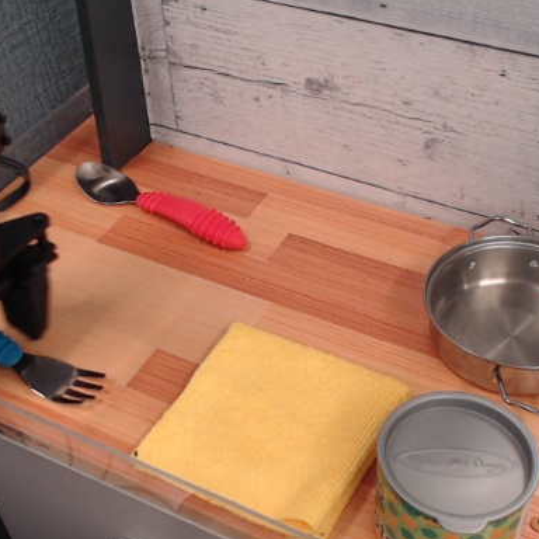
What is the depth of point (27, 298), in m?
0.465
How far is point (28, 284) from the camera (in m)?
0.457
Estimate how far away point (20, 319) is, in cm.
48.5
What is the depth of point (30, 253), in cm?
46.0
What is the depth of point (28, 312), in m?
0.474
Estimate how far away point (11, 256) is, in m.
0.456
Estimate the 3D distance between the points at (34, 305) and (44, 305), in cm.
0.8
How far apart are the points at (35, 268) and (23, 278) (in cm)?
0.8
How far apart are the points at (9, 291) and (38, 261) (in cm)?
3.1
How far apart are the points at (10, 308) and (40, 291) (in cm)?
3.0
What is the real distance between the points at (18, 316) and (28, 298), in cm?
2.6
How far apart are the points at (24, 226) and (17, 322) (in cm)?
6.3
